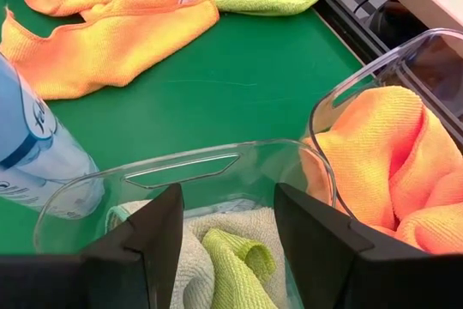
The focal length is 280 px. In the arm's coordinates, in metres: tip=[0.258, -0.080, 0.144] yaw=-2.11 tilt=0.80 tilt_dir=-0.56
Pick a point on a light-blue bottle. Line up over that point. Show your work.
Light-blue bottle: at (3, 147)
Going straight down, the gripper lands at: (215, 232)
Error right in the image ≈ -0.101 m
Error up in the image ≈ 0.026 m
Image right, in the arm's axes = (cos(yaw), sin(yaw)) = (cos(-2.11), sin(-2.11)) = (-0.513, -0.858)
Image up, in the arm's axes = (-sin(yaw), cos(yaw)) = (0.858, -0.513)
Move = error right × image right + error up × image up = -0.101 × (-0.513, -0.858) + 0.026 × (0.858, -0.513) = (0.074, 0.073) m
New position = tip + move = (0.258, -0.080) + (0.074, 0.073) = (0.332, -0.007) m
Distance to move = √(0.074² + 0.073²) = 0.104 m
Already lined up (within 0.02 m)? 0.104 ≥ 0.02, so no
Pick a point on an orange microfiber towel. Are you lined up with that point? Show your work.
Orange microfiber towel: at (94, 54)
Going straight down, the gripper lands at: (215, 232)
Error right in the image ≈ -0.118 m
Error up in the image ≈ 0.182 m
Image right, in the arm's axes = (cos(yaw), sin(yaw)) = (cos(-2.11), sin(-2.11)) = (-0.513, -0.858)
Image up, in the arm's axes = (-sin(yaw), cos(yaw)) = (0.858, -0.513)
Move = error right × image right + error up × image up = -0.118 × (-0.513, -0.858) + 0.182 × (0.858, -0.513) = (0.217, 0.008) m
New position = tip + move = (0.258, -0.080) + (0.217, 0.008) = (0.475, -0.072) m
Distance to move = √(0.217² + 0.008²) = 0.217 m
Lined up (within 0.02 m)? 0.217 ≥ 0.02, so no
